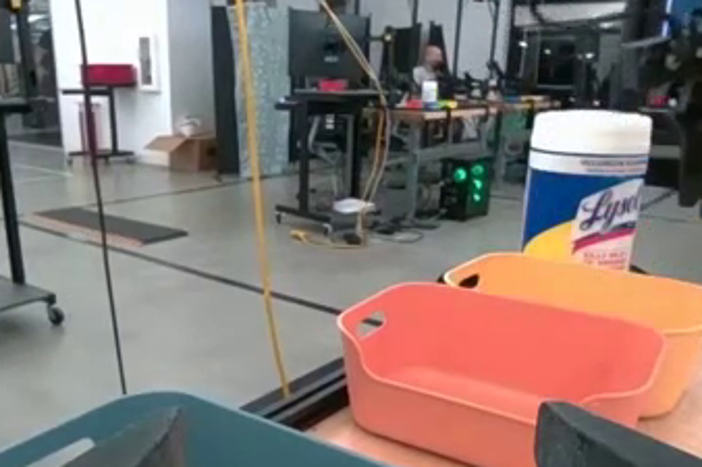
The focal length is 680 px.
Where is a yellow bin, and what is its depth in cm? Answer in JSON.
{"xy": [673, 306], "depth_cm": 57.8}
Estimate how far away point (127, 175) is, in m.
5.063
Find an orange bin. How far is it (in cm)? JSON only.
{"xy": [470, 355], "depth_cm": 55.7}
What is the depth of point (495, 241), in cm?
378.3
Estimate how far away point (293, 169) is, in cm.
469.7
